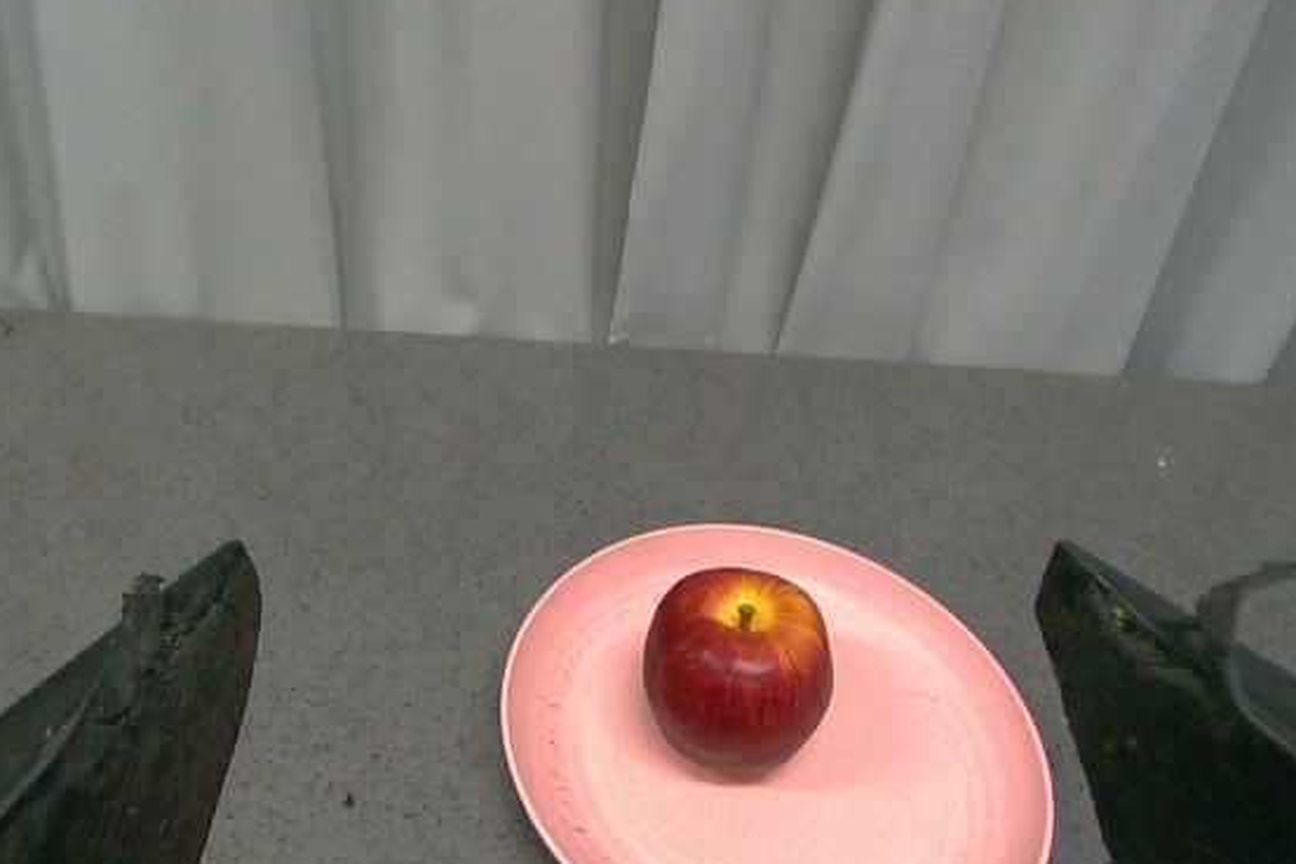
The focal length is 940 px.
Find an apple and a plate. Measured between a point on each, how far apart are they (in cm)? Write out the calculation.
Apple: at (740, 665), depth: about 35.5 cm
Plate: at (907, 813), depth: about 38.2 cm
Offset in the image plane: about 10.1 cm
Depth offset = 38.2 - 35.5 = 2.7 cm
Straight-line distance = sqrt(offset in the image plane^2 + depth offset^2) = sqrt(10.1^2 + 2.7^2) = 10.5 cm
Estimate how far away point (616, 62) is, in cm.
60.6
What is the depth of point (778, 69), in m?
0.598
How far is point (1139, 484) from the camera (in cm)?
59.9
